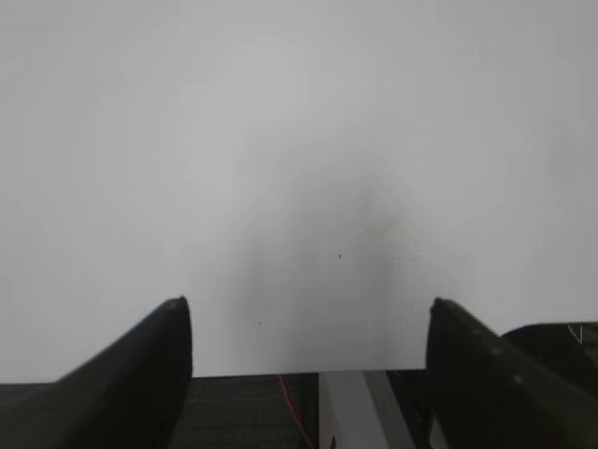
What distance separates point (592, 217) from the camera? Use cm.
about 26.4 centimeters

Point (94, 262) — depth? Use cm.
about 25.4 centimeters

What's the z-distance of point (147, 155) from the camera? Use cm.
about 25.0 centimeters

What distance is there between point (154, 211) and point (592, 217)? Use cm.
about 24.6 centimeters

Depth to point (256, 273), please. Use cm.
about 25.8 centimeters

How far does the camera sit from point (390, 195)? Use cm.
about 25.7 centimeters

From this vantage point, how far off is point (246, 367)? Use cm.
about 26.3 centimeters

